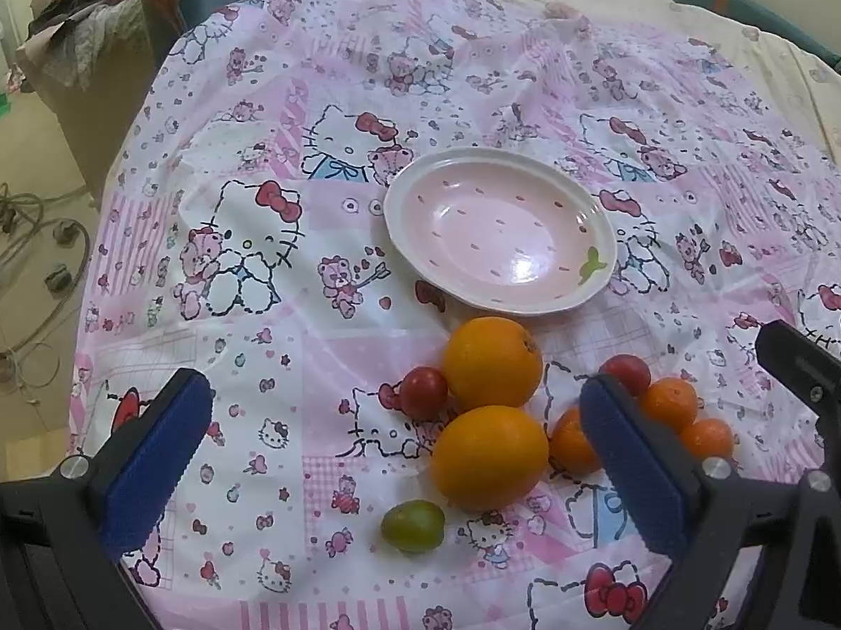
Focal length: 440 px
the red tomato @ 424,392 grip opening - 2.9 cm
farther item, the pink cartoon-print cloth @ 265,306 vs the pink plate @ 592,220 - The pink plate
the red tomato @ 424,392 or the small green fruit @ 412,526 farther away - The red tomato
